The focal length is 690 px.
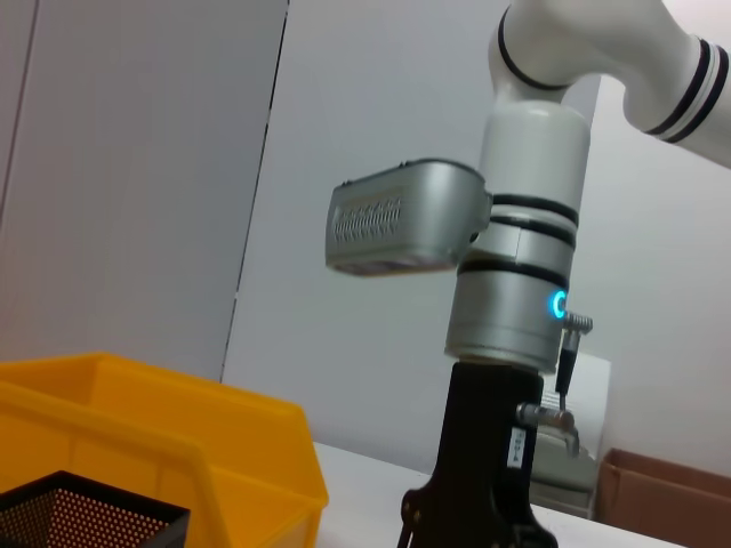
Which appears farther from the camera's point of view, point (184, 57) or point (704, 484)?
point (704, 484)

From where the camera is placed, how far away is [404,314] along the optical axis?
2.846ft

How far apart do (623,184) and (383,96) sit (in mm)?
1653

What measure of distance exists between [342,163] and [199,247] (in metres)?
0.21

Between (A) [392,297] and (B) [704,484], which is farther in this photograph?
(B) [704,484]

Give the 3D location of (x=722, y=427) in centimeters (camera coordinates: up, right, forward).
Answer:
(-45.5, 110.0, 212.1)

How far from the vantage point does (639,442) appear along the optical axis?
2219 millimetres

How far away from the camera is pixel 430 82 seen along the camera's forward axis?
86.5 cm

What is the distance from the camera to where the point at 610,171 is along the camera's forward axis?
2335 millimetres

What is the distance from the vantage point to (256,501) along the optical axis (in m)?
0.51

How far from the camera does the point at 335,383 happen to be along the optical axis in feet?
2.91

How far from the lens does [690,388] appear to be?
7.055ft

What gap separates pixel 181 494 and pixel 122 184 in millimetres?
355

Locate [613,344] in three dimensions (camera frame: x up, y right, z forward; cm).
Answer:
(-22.1, 84.5, 231.3)

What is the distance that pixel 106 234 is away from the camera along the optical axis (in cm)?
64.3

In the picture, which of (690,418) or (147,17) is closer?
(147,17)

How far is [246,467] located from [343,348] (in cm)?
38.0

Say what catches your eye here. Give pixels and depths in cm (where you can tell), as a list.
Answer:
- yellow bin (138,424)
- pen holder (80,515): 33.2 cm
